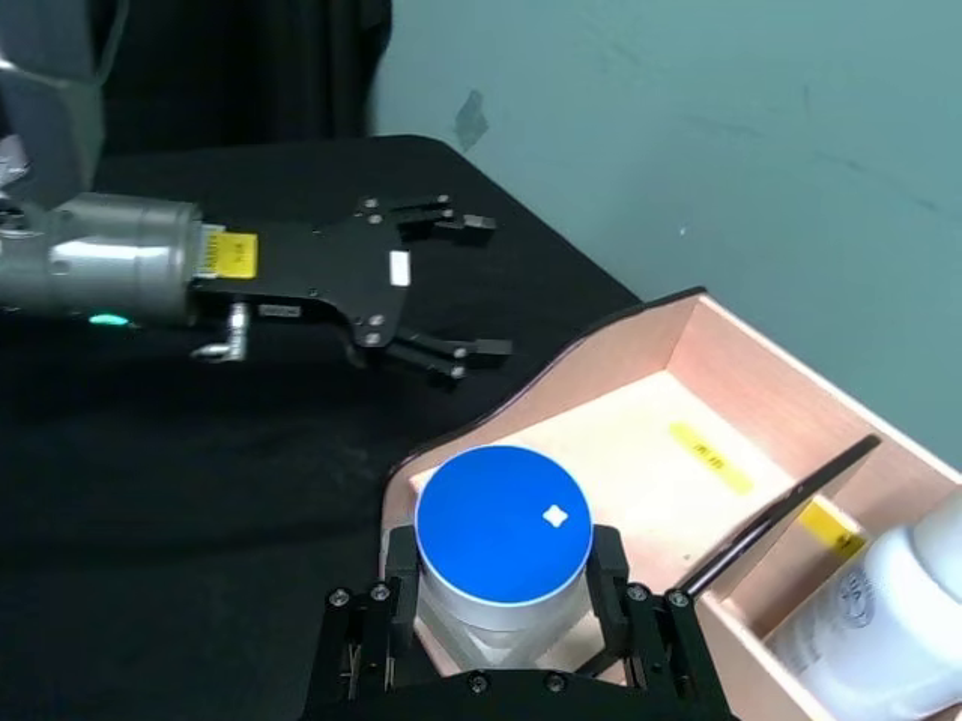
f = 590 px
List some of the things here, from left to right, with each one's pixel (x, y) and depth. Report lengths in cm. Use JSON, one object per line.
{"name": "wooden box", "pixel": [677, 421], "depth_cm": 31.6}
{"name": "white plastic bottle", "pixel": [881, 640], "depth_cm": 17.2}

